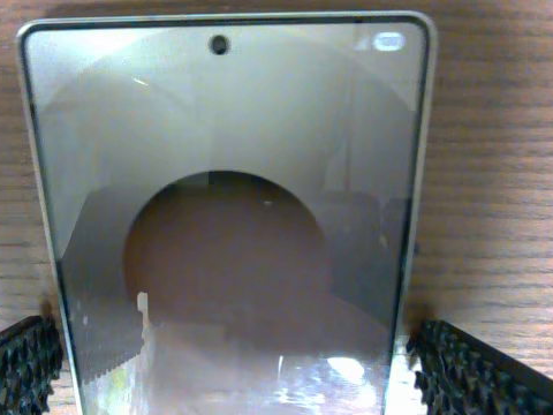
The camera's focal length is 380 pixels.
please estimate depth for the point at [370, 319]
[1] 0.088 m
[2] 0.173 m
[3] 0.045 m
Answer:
1
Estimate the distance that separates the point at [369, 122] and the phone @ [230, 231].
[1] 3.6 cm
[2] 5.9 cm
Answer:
1
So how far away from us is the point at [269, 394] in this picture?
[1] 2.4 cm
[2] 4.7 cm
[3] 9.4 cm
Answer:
3
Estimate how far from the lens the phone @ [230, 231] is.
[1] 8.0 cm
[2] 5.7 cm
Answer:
1
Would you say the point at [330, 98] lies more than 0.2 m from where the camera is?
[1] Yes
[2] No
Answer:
2
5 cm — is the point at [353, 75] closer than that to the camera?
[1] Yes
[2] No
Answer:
2
